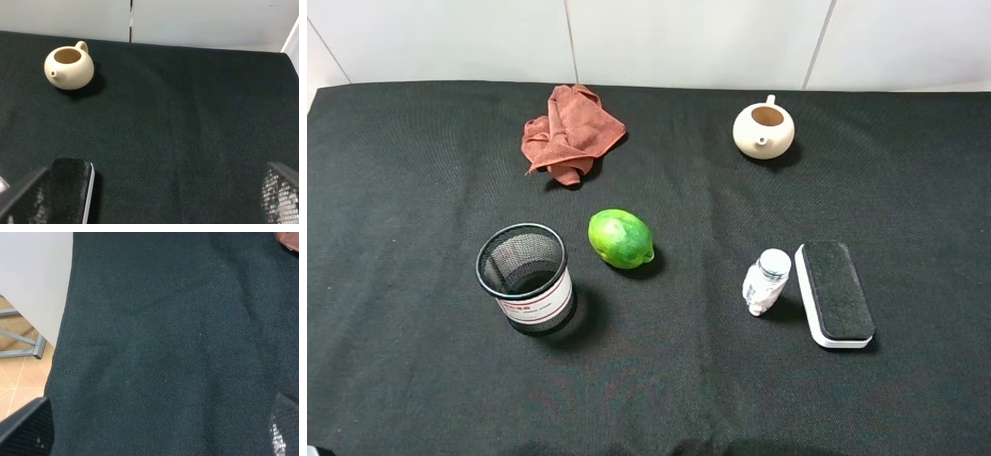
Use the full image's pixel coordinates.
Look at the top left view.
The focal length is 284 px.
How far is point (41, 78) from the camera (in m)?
0.542
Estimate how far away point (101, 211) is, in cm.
38.1
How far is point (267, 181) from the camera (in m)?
0.117
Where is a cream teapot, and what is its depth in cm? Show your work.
Position in the image: (69, 68)
Endpoints: (45, 75), (92, 60)
Size in pixels = sqrt((92 - 45)^2 + (75 - 60)^2) = 49 px
True size: about 8.4 cm
Depth = focal length * true size / size in pixels = 284 * 8.4 / 49 = 48.7 cm
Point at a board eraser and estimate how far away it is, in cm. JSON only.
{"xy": [67, 188], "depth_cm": 36.5}
